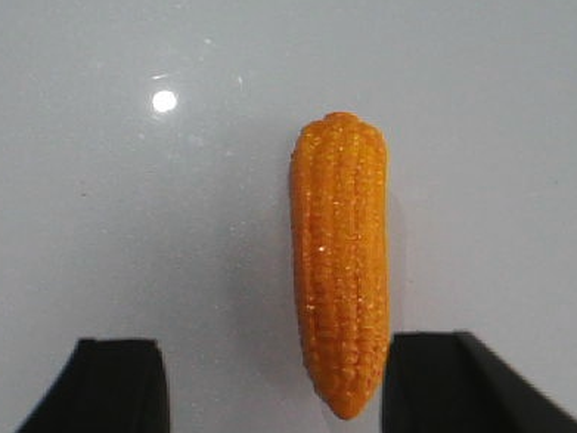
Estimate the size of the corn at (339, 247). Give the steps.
True span ~ 13.7 cm
Edges: (337, 112), (343, 418)
Span in the image = sqrt((343 - 337)**2 + (418 - 112)**2) = 306 px
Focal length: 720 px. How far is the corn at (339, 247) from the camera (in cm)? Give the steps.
Distance = focal length * true span / span in the image = 720 * 13.7 / 306 = 32.2 cm
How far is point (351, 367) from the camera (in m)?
0.30
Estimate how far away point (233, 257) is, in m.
0.36
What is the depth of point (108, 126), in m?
0.39
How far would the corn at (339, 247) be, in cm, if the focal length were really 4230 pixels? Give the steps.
Distance = focal length * true span / span in the image = 4230 * 13.7 / 306 = 189.4 cm
